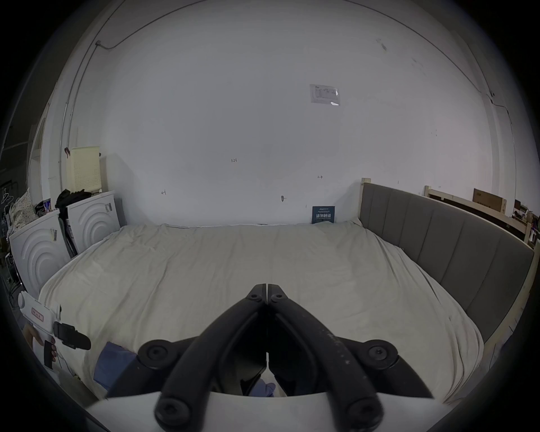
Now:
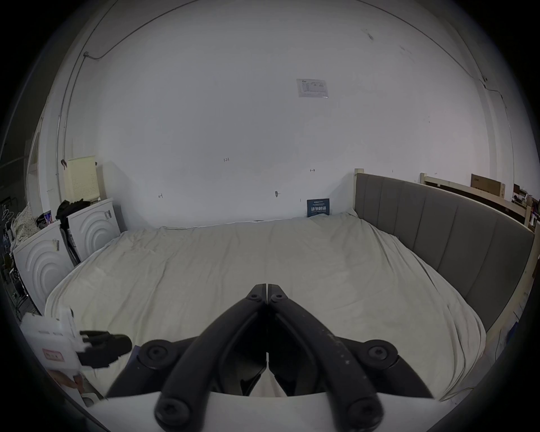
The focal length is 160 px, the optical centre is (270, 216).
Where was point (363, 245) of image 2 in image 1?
[368, 255]
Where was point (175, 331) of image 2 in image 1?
[177, 333]
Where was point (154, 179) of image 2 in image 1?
[159, 175]
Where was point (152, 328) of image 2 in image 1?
[152, 328]
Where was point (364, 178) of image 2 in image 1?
[371, 188]
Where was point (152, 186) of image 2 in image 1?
[156, 182]
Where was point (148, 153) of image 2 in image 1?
[154, 148]
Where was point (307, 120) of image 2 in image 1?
[318, 126]
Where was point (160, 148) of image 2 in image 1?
[167, 144]
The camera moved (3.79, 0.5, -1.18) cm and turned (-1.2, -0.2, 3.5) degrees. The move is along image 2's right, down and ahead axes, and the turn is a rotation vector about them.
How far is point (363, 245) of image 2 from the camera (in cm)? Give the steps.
In image 1: (368, 255)
Lens distortion: too large to triangulate
Depth by eye: about 63.2 cm
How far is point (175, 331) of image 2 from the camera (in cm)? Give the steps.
In image 1: (177, 333)
Lens distortion: too large to triangulate
Depth by eye: about 31.6 cm
